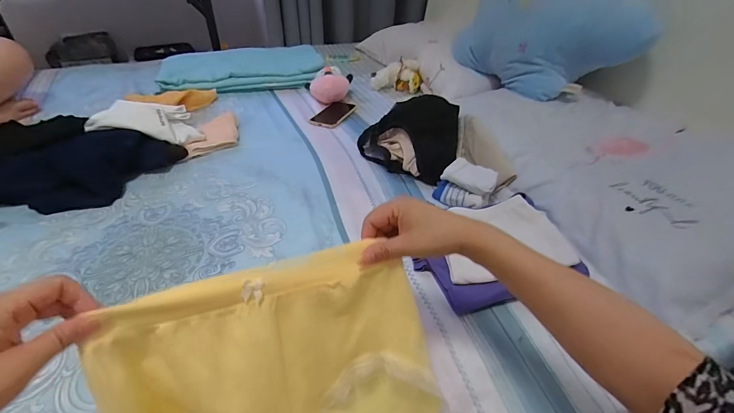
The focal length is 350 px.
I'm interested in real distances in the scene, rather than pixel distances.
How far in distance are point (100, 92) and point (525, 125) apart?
46.45 inches

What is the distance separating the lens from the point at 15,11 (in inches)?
59.95

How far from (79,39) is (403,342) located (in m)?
2.166

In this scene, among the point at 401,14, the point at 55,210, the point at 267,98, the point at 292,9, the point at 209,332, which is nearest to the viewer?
the point at 209,332

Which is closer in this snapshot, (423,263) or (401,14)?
(423,263)

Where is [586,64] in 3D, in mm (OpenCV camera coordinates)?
(489, -316, 782)

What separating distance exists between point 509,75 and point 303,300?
2.599 feet

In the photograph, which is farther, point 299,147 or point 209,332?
point 299,147

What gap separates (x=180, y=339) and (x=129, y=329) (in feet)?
0.129

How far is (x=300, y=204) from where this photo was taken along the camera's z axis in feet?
2.187

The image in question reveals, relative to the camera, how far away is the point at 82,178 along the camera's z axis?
65.4 cm

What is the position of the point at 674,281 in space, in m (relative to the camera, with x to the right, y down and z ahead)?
(0.412, 0.100, 0.472)

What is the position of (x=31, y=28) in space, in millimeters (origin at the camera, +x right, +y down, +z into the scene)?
(-1514, -803, 1588)

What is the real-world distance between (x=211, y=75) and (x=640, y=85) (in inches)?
44.48

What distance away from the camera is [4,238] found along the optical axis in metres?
0.588

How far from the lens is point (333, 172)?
2.442ft

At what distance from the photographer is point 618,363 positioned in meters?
0.280

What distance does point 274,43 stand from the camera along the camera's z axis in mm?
1442

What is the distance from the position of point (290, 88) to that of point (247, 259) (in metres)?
0.679

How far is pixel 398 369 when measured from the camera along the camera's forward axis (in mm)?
367

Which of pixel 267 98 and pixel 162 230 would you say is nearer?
pixel 162 230

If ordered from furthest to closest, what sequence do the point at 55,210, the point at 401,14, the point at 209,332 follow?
the point at 401,14
the point at 55,210
the point at 209,332

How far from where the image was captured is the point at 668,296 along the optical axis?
0.481 meters
